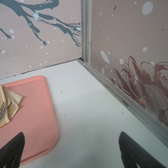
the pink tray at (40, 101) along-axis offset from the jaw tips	16.2 centimeters
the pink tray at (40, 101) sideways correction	left: 9.5 centimeters
